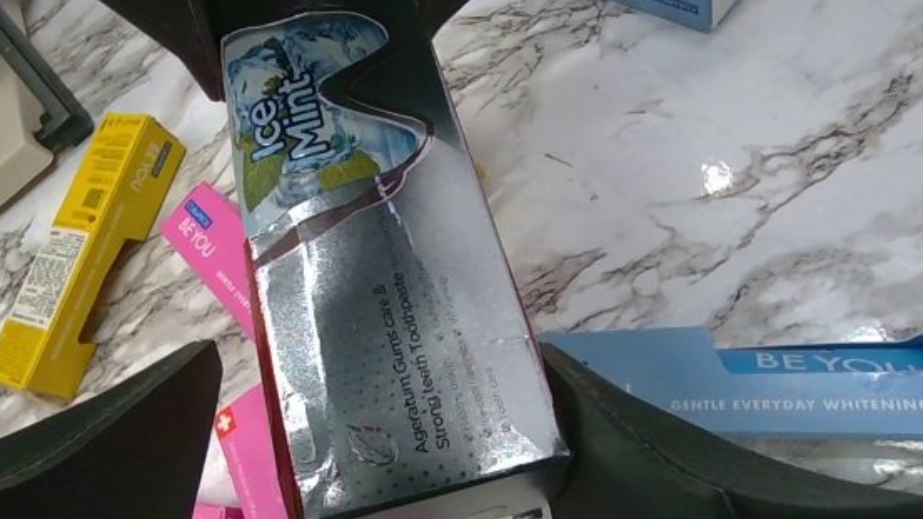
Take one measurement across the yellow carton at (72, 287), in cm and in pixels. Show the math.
Physical span ≈ 15.6 cm
Opposite edges: (26, 388), (150, 117)
Span in pixels = sqrt((150 - 26)^2 + (388 - 117)^2) = 298 px
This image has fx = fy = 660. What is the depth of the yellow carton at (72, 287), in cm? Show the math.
Distance = focal length * physical span / span in pixels = 660 * 15.6 / 298 = 34.6 cm
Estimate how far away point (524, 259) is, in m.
0.27
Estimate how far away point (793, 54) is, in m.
0.25
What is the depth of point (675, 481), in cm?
7.3
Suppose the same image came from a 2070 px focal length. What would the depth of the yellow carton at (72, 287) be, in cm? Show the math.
Distance = focal length * physical span / span in pixels = 2070 * 15.6 / 298 = 108.4 cm
